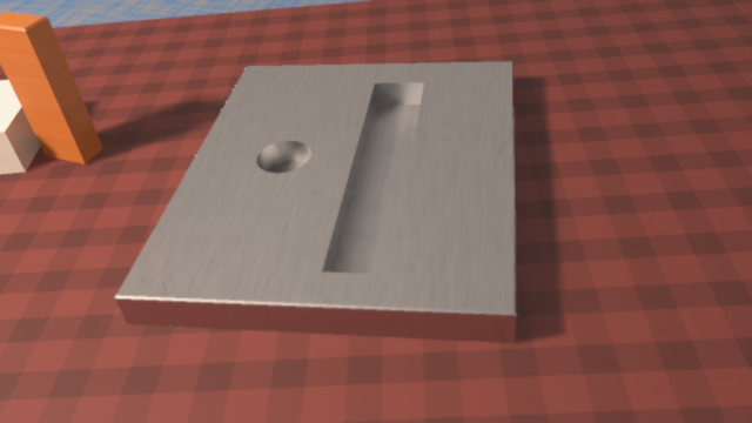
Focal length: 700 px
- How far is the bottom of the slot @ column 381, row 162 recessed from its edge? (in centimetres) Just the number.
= 1.0
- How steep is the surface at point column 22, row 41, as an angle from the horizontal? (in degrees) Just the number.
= 89
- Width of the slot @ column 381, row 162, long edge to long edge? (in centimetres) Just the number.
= 2.0
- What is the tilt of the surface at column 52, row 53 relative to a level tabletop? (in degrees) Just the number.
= 90
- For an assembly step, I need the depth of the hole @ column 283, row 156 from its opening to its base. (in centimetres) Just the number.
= 0.9
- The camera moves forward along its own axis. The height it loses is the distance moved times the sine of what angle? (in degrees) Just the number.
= 40
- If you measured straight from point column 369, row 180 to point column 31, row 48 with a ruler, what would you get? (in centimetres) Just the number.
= 13.1
